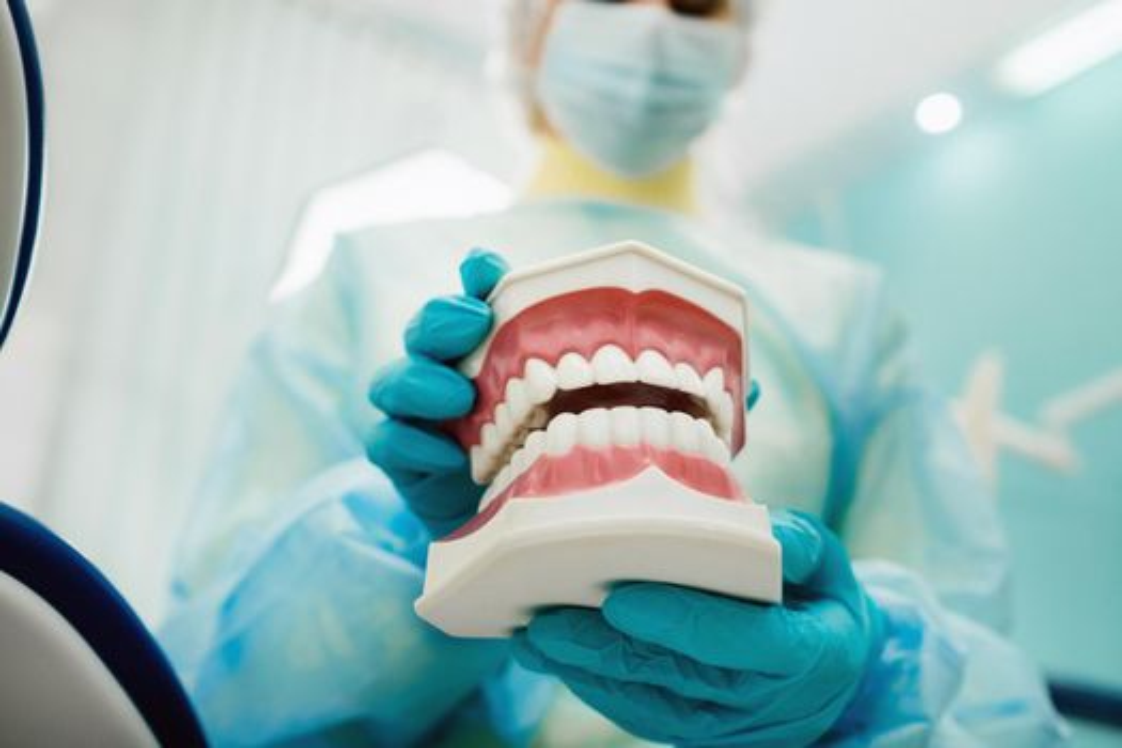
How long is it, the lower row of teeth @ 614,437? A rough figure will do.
0.07 m
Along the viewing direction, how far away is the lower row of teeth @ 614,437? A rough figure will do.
0.47 m
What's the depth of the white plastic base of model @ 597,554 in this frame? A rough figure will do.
0.45 m
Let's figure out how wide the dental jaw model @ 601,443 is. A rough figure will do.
0.10 m
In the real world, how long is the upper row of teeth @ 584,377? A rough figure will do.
0.07 m
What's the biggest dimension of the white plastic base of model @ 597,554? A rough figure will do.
0.10 m
